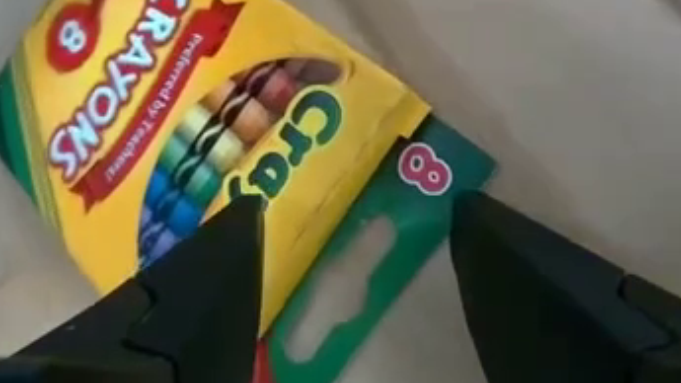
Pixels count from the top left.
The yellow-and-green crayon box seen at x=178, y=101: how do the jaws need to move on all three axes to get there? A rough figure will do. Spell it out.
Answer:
Four centimetres to the left / two centimetres up / two centimetres forward
